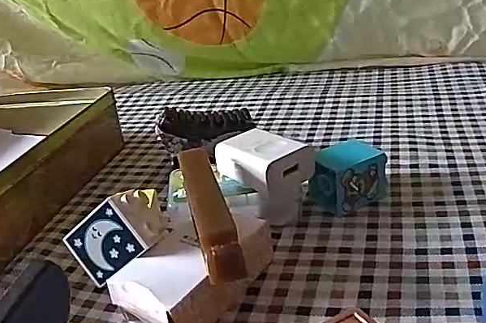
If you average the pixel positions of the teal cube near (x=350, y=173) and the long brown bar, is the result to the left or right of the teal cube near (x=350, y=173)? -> left
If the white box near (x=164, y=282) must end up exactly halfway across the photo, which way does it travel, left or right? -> right
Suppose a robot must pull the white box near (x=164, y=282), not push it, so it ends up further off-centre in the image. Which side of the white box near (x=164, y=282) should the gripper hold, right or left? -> left
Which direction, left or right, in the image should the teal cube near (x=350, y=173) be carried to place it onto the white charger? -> left
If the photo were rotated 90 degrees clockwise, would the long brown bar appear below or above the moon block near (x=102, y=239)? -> below
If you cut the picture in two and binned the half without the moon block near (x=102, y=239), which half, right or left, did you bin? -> right
